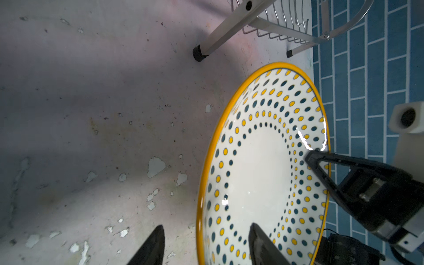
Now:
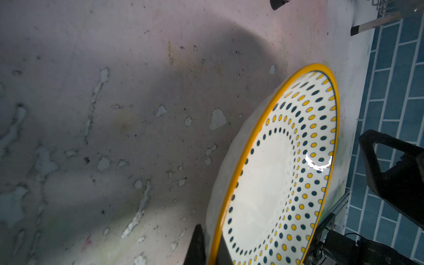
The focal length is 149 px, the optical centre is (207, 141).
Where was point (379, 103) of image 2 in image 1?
[330, 105]
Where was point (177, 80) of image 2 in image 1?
[104, 146]
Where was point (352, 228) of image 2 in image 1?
[331, 221]
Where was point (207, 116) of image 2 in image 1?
[143, 167]
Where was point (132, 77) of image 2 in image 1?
[55, 157]
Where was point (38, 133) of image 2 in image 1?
out of view
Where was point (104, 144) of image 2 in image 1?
[31, 222]
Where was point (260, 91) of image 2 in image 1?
[198, 129]
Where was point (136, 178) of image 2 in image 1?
[71, 243]
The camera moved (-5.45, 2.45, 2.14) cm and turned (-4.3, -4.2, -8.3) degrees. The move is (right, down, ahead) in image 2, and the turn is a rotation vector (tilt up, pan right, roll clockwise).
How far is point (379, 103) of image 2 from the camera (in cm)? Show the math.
Same point in image 1: (330, 105)
Lens distortion: small
Corrected for the turn = (330, 105) rotated by (4.3, 4.2, 8.3) degrees = (357, 111)
Disparity in x = 357 - 379 = -22 px
Pixels from centre = 357 - 207 = 150 px
Depth = (focal length * move right - pixels from centre * move ahead) / disparity = (149 * (-5.45) - 150 * 2.14) / (-22) = (-812.05 - 321) / (-22) = -1133.05 / (-22) = 51.5 cm
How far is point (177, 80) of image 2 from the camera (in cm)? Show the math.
Same point in image 1: (104, 146)
Lens distortion: small
Corrected for the turn = (104, 146) rotated by (4.3, 4.2, 8.3) degrees = (120, 121)
Disparity in x = 120 - 177 = -57 px
Pixels from centre = 120 - 207 = -87 px
Depth = (focal length * move right - pixels from centre * move ahead) / disparity = (149 * (-5.45) - (-87) * 2.14) / (-57) = (-812.05 - (-186.18)) / (-57) = -625.87 / (-57) = 11.0 cm
